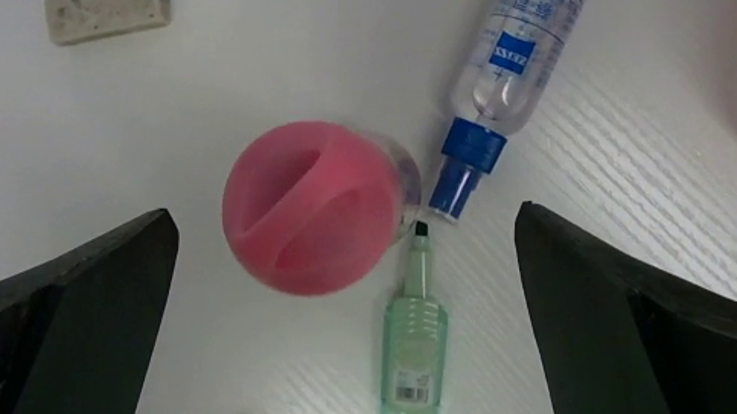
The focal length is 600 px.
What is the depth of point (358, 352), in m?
0.258
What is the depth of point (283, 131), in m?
0.145
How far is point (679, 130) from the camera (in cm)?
24.6
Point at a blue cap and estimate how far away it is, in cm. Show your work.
Location: (472, 146)
Opposite edges: (442, 212), (482, 126)
Span in the image = √((482 − 442)² + (212 − 126)²) = 95 px
Real span ≈ 3.7 cm
Distance = focal length × real span ÷ span in the image = 600 × 3.7 ÷ 95 = 23.4 cm
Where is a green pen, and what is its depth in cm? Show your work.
Location: (414, 328)
Opposite edges: (382, 361), (443, 364)
Span in the image = √((443 − 382)² + (364 − 361)²) = 61 px
Real span ≈ 2.5 cm
Distance = focal length × real span ÷ span in the image = 600 × 2.5 ÷ 61 = 24.6 cm
